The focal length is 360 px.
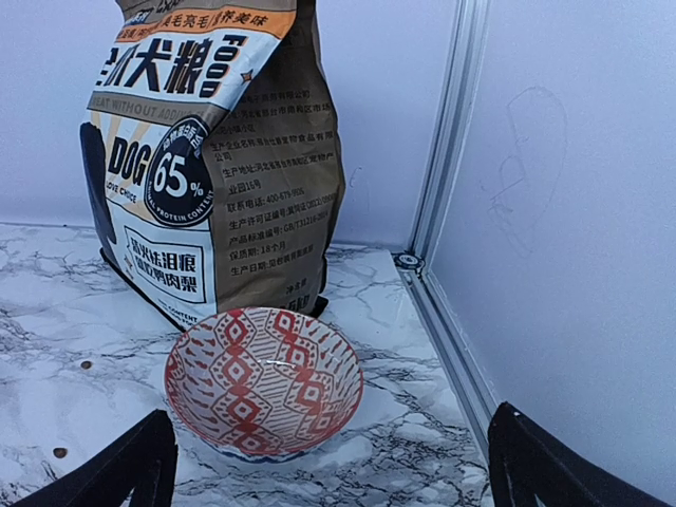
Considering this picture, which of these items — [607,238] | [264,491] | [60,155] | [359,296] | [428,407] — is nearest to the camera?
[264,491]

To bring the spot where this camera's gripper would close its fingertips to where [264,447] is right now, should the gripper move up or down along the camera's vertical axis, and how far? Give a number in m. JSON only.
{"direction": "down", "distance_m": 0.069}

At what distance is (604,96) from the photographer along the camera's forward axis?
20.3cm

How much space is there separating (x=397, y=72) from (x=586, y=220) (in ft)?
0.98

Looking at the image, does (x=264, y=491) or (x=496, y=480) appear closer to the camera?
(x=496, y=480)

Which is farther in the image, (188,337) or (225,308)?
(225,308)

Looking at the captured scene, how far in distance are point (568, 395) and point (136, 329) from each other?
0.36 metres

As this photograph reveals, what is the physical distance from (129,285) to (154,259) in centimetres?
12.9

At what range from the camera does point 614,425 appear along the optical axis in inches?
6.75

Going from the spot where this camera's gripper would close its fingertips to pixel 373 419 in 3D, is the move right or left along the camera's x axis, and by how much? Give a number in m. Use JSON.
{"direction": "right", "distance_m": 0.031}

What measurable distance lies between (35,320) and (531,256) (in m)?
0.47

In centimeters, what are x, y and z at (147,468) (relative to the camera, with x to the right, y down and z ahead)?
(-4.8, 5.7, 7.6)

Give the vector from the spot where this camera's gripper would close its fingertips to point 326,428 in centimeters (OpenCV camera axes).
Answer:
(-0.3, 5.5, 10.8)

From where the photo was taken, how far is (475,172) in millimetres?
401

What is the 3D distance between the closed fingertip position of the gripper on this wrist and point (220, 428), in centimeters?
14.4

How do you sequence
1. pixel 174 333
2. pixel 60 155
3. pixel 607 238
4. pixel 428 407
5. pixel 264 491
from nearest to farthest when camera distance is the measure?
pixel 264 491 < pixel 607 238 < pixel 428 407 < pixel 174 333 < pixel 60 155

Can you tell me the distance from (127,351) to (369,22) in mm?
441

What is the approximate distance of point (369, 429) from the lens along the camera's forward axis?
0.777ft

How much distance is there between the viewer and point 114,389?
0.746 feet

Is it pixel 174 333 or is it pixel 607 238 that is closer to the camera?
pixel 607 238

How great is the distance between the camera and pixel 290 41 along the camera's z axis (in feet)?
0.69

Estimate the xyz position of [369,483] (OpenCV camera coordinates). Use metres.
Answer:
(0.025, 0.147, 0.197)

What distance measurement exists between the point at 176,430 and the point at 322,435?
0.357 feet

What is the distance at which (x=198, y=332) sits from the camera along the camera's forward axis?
0.747ft

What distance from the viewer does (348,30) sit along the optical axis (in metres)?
0.39

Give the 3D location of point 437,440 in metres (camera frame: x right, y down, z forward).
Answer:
(0.078, 0.137, 0.230)

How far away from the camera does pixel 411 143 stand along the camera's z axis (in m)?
0.46
